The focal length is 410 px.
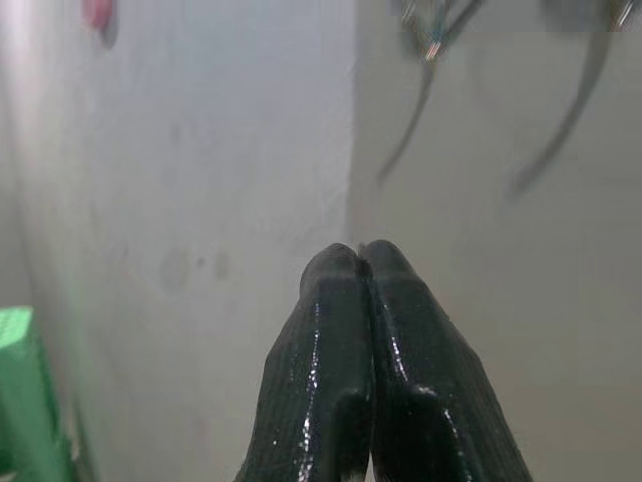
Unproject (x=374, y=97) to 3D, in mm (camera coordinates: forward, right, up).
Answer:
(194, 24, 66)

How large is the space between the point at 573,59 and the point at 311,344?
129 millimetres

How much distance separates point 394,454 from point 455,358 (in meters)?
0.02

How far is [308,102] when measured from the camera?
0.23m

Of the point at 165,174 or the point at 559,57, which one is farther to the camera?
the point at 165,174

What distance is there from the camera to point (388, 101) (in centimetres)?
18.8

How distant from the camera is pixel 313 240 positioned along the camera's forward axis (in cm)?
24.1

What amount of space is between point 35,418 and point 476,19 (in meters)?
1.11

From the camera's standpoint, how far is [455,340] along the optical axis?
66 mm

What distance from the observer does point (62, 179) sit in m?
0.81

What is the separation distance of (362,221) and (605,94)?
11.4 cm

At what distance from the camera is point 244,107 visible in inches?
11.03

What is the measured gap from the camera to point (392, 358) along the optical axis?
0.06m

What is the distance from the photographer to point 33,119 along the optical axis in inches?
38.04

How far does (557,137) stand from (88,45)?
2.017 feet

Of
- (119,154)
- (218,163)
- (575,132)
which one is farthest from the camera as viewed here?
(119,154)

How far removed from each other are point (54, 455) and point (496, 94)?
117.4cm

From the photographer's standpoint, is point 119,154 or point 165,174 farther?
point 119,154

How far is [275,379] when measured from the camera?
6.2cm

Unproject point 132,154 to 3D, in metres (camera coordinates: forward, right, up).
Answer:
(0.466, -0.220, 0.096)

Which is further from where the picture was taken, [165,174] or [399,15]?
[165,174]

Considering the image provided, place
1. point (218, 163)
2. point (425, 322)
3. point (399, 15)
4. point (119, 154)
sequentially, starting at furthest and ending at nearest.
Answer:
point (119, 154) > point (218, 163) > point (399, 15) > point (425, 322)

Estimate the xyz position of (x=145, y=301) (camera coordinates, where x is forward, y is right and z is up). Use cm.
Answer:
(49.2, -21.6, -7.8)
